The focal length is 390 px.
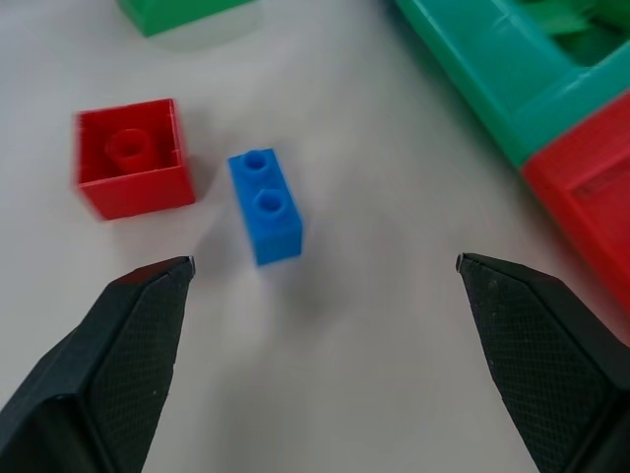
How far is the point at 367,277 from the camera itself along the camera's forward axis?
0.418 feet

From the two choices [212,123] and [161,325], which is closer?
[161,325]

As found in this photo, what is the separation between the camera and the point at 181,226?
133 millimetres

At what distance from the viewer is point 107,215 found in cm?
12.9

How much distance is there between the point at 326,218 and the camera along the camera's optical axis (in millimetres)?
138

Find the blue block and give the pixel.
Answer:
(266, 206)

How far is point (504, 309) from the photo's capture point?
0.080 meters

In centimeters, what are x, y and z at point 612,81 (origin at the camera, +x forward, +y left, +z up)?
(10.8, -8.5, 4.3)

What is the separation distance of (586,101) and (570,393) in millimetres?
90

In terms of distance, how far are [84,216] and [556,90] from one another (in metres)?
0.158

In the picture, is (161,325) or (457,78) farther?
(457,78)

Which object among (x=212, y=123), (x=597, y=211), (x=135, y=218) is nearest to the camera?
(x=597, y=211)

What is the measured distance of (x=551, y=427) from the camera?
2.59 inches

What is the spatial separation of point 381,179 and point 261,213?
0.055 meters

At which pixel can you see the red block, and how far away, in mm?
(133, 158), 121 mm

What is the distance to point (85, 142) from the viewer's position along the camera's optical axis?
12.1 centimetres

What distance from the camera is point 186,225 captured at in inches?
5.26

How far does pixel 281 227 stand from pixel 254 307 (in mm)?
27

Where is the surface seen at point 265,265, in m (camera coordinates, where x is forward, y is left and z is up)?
(0.128, 0.015, -0.010)
